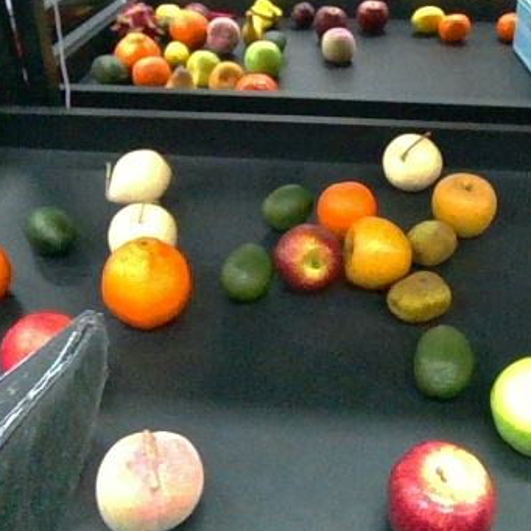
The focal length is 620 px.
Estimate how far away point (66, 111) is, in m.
1.06
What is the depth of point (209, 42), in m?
1.49
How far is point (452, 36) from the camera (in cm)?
159.2
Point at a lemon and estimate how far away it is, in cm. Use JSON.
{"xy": [425, 19], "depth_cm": 164.9}
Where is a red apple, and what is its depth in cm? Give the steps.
Position in the image: (439, 489)
Opposite edges: (388, 501), (495, 501)
Apparent span = 495 − 388 = 107 px
Physical span ≈ 8.1 cm
Distance from the camera = focal length × physical span / apparent span = 620 × 8.1 / 107 = 46.9 cm
